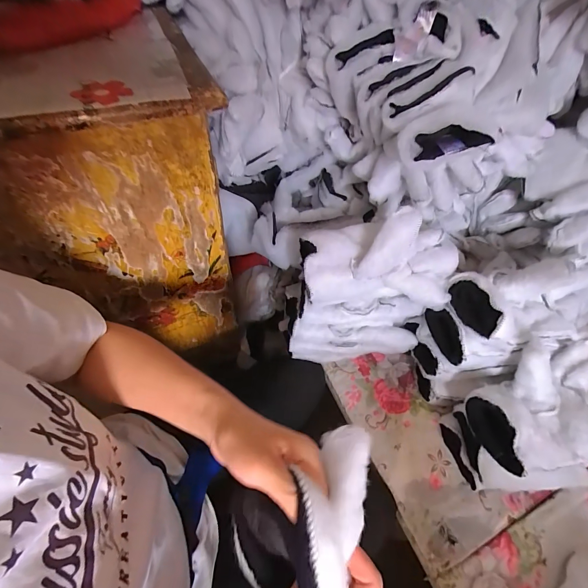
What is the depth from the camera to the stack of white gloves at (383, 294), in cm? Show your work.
Edge pixels: (301, 264), (458, 264)
Physical size across the view ≈ 25.7 cm
Size in the image = 458 - 301 = 157 px
Focal length ≈ 320 px
Depth = focal length · physical size / size in the image = 320 · 25.7 / 157 = 52.4 cm
